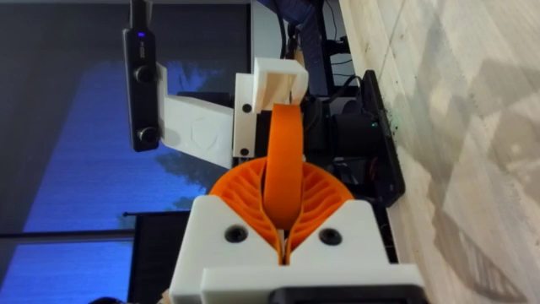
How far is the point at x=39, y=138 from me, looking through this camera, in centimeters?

Roughly 223 cm

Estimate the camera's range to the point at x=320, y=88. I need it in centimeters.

Roughly 84 cm

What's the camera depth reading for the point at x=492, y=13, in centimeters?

Roughly 22 cm

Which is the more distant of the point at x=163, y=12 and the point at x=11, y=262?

The point at x=163, y=12

